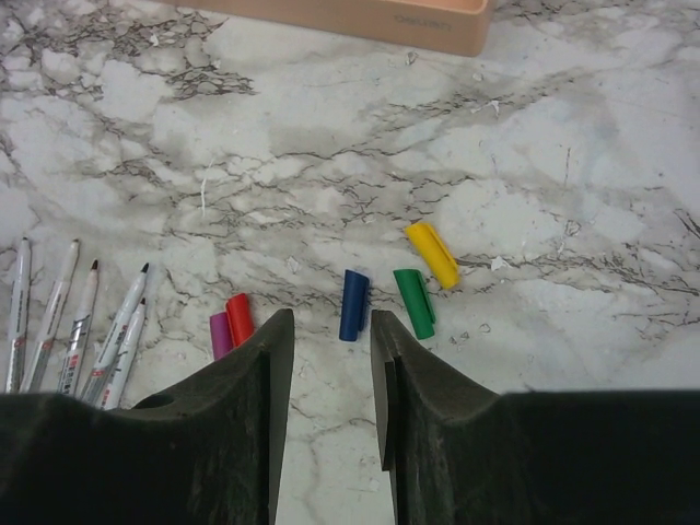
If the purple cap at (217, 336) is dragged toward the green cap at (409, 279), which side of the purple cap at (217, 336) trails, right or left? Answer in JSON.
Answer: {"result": "left"}
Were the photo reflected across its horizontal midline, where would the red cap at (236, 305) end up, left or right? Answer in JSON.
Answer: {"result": "left"}
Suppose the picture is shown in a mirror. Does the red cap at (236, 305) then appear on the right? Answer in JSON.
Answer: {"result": "yes"}
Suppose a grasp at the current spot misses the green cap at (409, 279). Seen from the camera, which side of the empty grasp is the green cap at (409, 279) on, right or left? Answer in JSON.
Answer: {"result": "right"}
